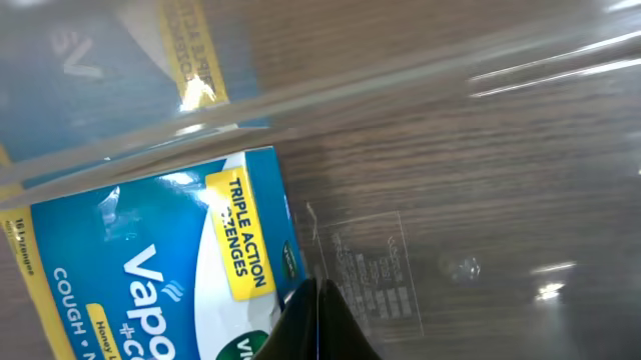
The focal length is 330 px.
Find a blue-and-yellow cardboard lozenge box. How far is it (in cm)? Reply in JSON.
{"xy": [158, 255], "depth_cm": 9.1}
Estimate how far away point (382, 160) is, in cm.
11.3
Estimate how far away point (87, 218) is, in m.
0.091
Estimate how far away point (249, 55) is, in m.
0.113
